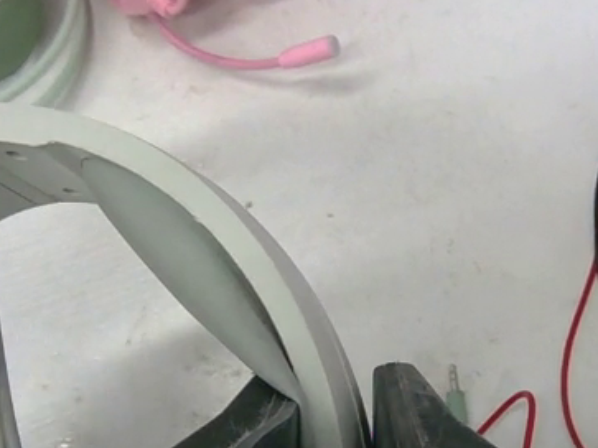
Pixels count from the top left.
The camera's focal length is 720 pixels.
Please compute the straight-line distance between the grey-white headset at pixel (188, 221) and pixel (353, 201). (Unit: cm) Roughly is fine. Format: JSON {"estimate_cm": 25}
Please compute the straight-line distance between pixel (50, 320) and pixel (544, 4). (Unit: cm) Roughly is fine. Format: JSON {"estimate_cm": 32}
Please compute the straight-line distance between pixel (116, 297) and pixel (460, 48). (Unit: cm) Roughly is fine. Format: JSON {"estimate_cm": 23}
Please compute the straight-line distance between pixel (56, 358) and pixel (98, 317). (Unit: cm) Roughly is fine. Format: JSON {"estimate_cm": 3}
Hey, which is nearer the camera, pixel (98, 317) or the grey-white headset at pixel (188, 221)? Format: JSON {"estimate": "grey-white headset at pixel (188, 221)"}
